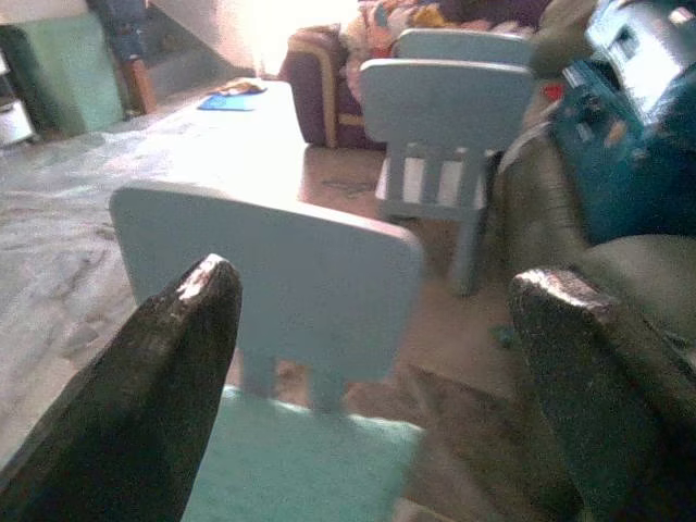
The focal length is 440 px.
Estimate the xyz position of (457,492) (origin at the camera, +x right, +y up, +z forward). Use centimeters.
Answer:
(20.6, -46.3, 85.9)

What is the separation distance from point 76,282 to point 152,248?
103.1cm

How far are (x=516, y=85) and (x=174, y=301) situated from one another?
3.259 feet

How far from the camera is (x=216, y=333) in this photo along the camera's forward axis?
8.5 cm

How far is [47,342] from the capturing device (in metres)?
1.162

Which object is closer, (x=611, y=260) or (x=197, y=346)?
(x=197, y=346)

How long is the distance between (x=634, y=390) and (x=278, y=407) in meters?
0.485

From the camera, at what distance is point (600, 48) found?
0.901 meters

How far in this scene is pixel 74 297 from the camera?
51.27 inches

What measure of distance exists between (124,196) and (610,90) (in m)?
0.799

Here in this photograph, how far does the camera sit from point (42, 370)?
108.9 cm

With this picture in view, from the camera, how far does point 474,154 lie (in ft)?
3.446

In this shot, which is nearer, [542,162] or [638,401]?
[638,401]

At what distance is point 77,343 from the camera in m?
1.159

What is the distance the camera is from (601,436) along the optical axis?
0.070 m

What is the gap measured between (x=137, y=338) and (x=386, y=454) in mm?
453

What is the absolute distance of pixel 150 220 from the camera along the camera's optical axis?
0.511m

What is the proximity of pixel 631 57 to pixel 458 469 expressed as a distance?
2.663 ft

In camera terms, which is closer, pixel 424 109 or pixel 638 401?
pixel 638 401

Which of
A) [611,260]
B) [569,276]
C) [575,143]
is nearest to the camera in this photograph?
[569,276]

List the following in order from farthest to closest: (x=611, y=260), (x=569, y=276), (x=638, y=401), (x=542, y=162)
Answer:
(x=542, y=162) > (x=611, y=260) > (x=569, y=276) > (x=638, y=401)

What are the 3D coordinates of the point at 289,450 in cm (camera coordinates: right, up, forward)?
(-6.2, -20.2, 45.3)

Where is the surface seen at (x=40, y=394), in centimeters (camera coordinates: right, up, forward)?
(-72.0, -32.9, 103.0)
